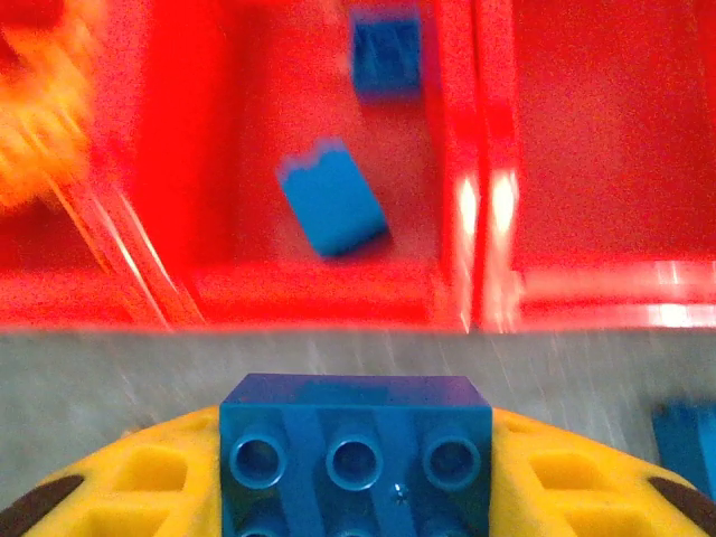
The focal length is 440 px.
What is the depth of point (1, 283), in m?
0.181
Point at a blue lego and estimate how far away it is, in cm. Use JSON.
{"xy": [329, 455], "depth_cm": 7.0}
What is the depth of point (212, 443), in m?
0.074
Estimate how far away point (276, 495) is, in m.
0.074
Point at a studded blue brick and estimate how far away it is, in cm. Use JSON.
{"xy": [386, 45], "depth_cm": 19.9}
